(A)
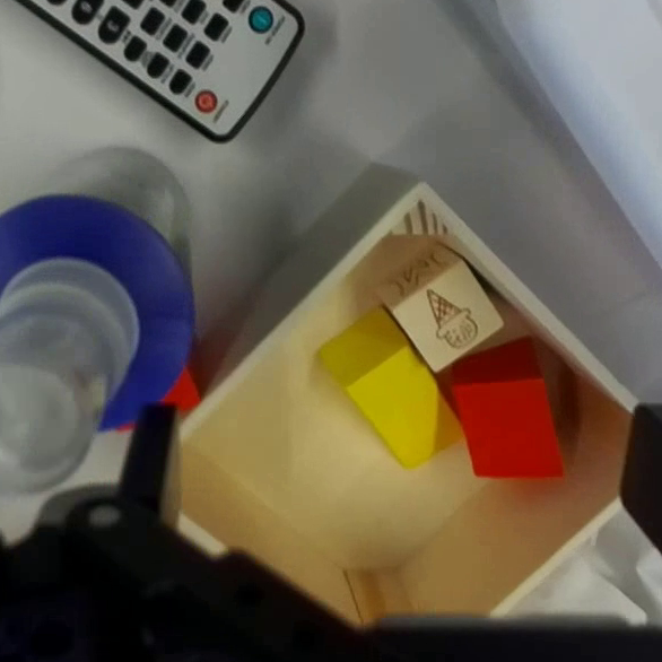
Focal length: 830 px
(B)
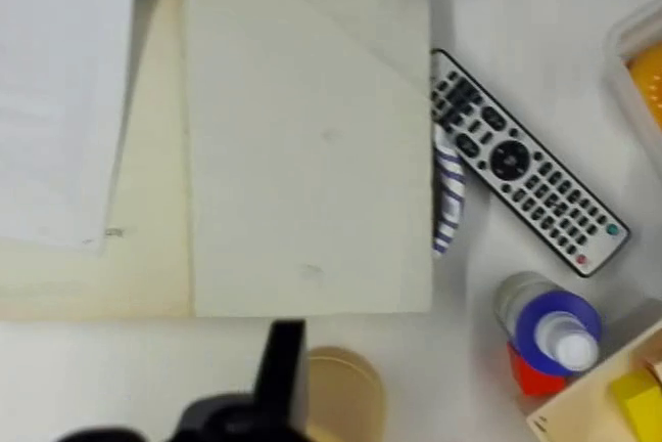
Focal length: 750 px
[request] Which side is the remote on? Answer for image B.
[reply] right
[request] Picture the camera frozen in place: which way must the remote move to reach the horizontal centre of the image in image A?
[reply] right
